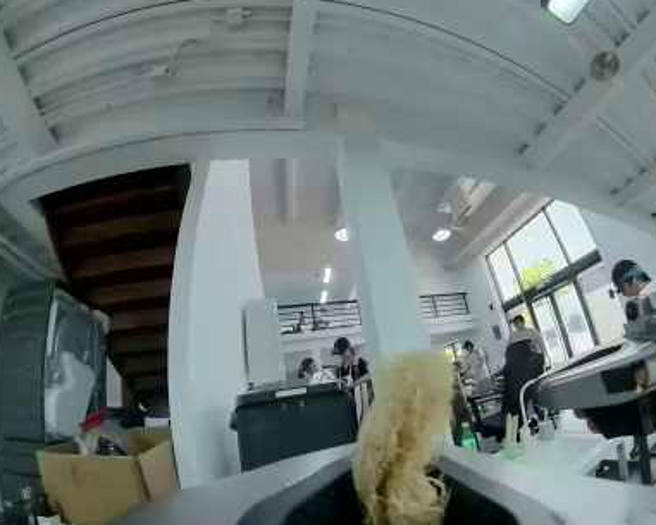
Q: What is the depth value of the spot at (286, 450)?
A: 93.7 centimetres
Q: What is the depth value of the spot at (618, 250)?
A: 293.0 centimetres
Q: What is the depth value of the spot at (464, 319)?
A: 584.8 centimetres
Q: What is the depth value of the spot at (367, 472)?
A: 6.1 centimetres
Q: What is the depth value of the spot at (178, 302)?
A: 115.8 centimetres
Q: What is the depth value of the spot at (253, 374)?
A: 206.0 centimetres
